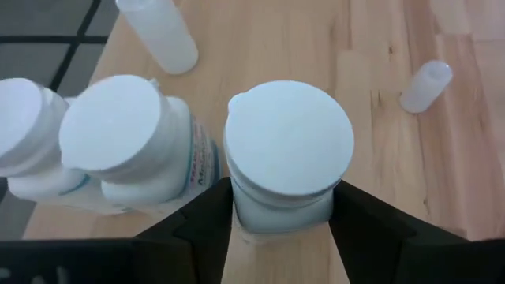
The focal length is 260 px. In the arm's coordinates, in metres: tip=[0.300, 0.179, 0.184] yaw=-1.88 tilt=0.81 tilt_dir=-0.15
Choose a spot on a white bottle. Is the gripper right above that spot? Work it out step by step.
White bottle: pixel (134, 140)
Spot straight below the gripper: (278, 189)
Gap right in the picture ≈ -0.044 m
Gap up in the picture ≈ 0.007 m
Picture right, in the arm's axes = (cos(yaw), sin(yaw)) = (cos(-1.88), sin(-1.88)) = (-0.304, -0.953)
Picture up, in the arm's axes = (-sin(yaw), cos(yaw)) = (0.953, -0.304)
Move = gap right · picture right + gap up · picture up = -0.044 · (-0.304, -0.953) + 0.007 · (0.953, -0.304) = (0.020, 0.040) m
Target = tip + move = (0.300, 0.179) + (0.020, 0.040) = (0.320, 0.219) m
Length of the move = √(0.020² + 0.040²) = 0.045 m
Lined up (within 0.02 m)? 0.045 ≥ 0.02, so no
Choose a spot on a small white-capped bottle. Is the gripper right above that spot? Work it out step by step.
Small white-capped bottle: pixel (288, 140)
Spot straight below the gripper: (278, 189)
Gap right in the picture ≈ 0.006 m
Gap up in the picture ≈ 0.003 m
Picture right, in the arm's axes = (cos(yaw), sin(yaw)) = (cos(-1.88), sin(-1.88)) = (-0.304, -0.953)
Picture up, in the arm's axes = (-sin(yaw), cos(yaw)) = (0.953, -0.304)
Move = gap right · picture right + gap up · picture up = 0.006 · (-0.304, -0.953) + 0.003 · (0.953, -0.304) = (0.001, -0.007) m
Target = tip + move = (0.300, 0.179) + (0.001, -0.007) = (0.301, 0.172) m
Length of the move = √(0.001² + (-0.007)²) = 0.007 m
Lined up (within 0.02 m)? 0.007 < 0.02, so yes
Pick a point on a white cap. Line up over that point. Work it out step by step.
White cap: pixel (114, 130)
Spot straight below the gripper: (278, 189)
Gap right in the picture ≈ -0.052 m
Gap up in the picture ≈ 0.012 m
Picture right, in the arm's axes = (cos(yaw), sin(yaw)) = (cos(-1.88), sin(-1.88)) = (-0.304, -0.953)
Picture up, in the arm's axes = (-sin(yaw), cos(yaw)) = (0.953, -0.304)
Move = gap right · picture right + gap up · picture up = -0.052 · (-0.304, -0.953) + 0.012 · (0.953, -0.304) = (0.027, 0.046) m
Target = tip + move = (0.300, 0.179) + (0.027, 0.046) = (0.327, 0.225) m
Length of the move = √(0.027² + 0.046²) = 0.053 m
Lined up already (within 0.02 m)? 0.053 ≥ 0.02, so no
